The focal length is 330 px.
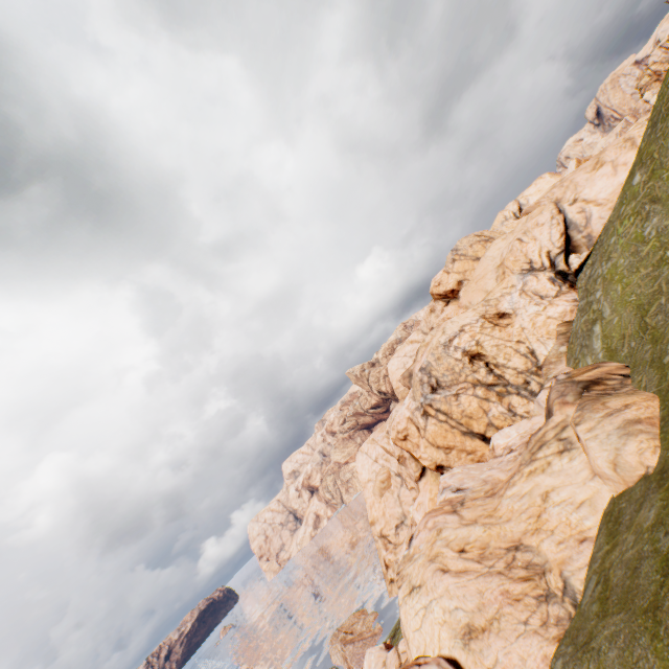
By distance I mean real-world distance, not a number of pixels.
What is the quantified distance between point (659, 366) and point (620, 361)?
15.3 ft

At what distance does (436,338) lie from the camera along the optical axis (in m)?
44.1

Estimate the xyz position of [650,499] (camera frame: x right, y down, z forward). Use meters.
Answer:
(11.33, 5.90, 11.98)

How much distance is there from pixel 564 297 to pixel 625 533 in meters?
30.9

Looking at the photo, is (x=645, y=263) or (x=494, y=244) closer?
(x=645, y=263)

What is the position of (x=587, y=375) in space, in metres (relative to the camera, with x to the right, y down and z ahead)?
(16.44, 2.68, 21.69)

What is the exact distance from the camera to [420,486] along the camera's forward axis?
47125mm

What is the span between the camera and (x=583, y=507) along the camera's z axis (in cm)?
1587

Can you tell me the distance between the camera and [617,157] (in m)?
34.2

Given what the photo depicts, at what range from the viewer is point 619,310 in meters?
23.3

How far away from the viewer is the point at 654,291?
2081 cm

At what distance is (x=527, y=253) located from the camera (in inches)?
1564

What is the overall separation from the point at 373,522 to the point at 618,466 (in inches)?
2323

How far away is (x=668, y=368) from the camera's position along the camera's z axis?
1669 cm

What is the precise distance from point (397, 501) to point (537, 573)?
51.1 metres

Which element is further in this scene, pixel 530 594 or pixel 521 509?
pixel 521 509

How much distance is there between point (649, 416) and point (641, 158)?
23.1 metres

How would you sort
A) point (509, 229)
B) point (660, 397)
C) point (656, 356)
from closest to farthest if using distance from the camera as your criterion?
point (660, 397), point (656, 356), point (509, 229)

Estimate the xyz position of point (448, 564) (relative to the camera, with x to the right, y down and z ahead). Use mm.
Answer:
(5924, 11929, 17312)

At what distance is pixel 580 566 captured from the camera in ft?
44.9

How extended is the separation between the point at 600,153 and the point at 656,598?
144ft

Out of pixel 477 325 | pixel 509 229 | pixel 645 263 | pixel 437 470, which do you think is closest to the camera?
pixel 645 263

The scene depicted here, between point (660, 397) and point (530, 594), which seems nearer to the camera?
point (530, 594)
